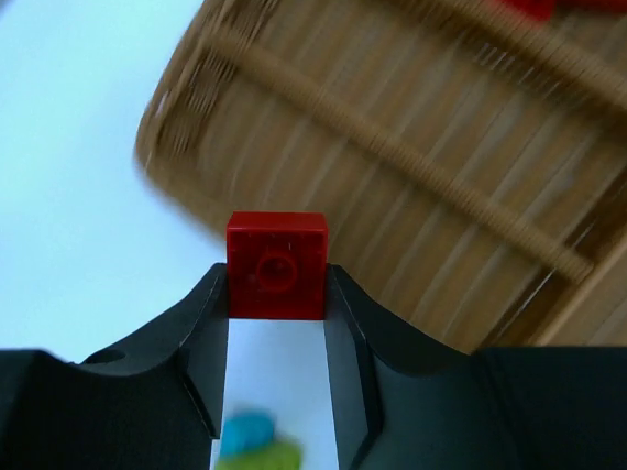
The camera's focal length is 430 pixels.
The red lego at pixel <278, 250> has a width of 0.031 m.
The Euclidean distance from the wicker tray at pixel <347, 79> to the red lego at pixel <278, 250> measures 0.200 m.
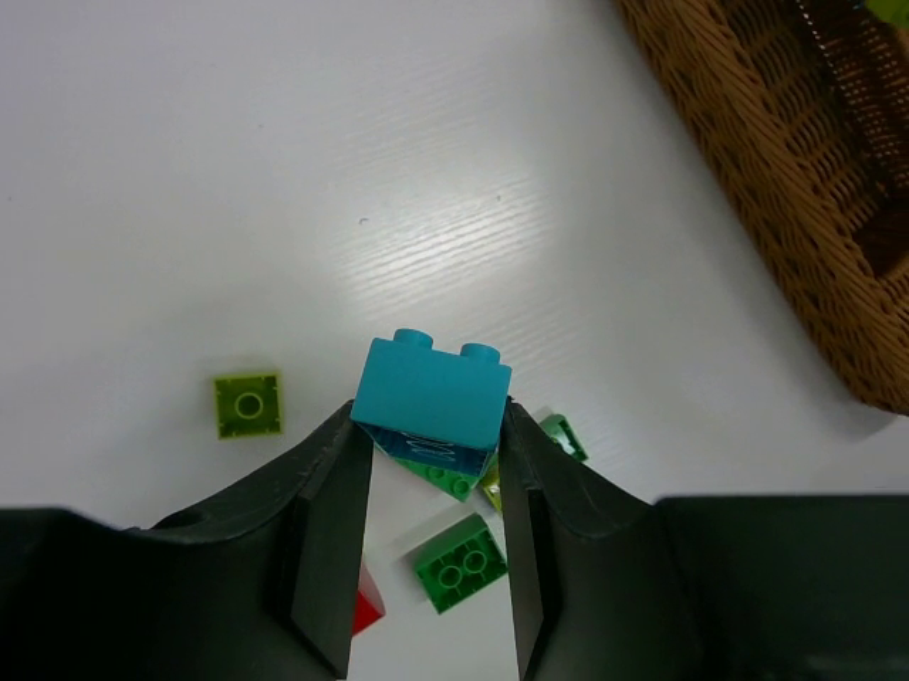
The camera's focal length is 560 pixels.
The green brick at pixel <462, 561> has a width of 0.045 m.
